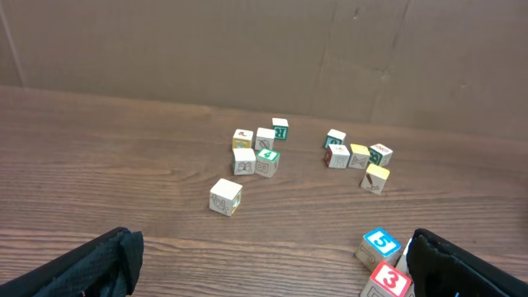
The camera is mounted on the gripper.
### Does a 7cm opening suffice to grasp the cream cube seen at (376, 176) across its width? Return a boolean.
true

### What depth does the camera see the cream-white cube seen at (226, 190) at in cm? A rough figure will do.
32

